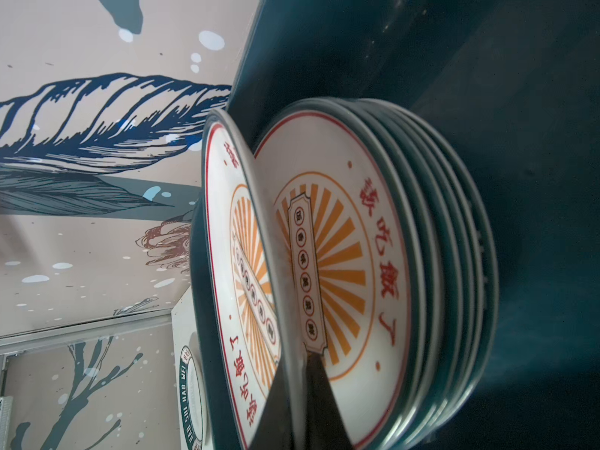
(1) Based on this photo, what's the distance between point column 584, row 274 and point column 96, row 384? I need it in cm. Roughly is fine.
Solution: Approx. 91 cm
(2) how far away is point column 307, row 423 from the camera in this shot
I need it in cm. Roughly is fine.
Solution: Approx. 7 cm
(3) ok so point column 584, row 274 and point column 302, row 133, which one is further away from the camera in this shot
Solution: Point column 302, row 133
